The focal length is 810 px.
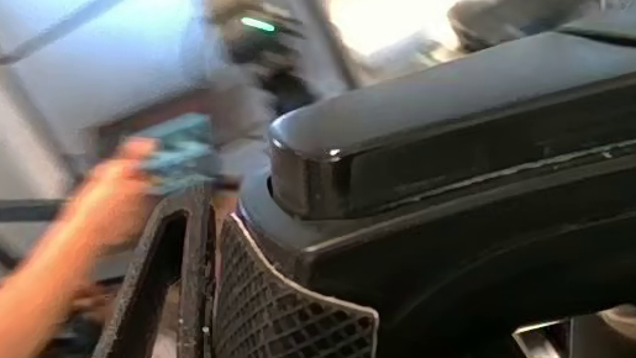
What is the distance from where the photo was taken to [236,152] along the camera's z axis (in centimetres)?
148.0

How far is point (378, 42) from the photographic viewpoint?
1648 millimetres

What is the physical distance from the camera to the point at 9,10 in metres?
1.62

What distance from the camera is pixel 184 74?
1630 millimetres

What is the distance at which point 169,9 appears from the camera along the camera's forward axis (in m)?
1.58

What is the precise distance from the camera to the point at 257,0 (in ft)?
3.61
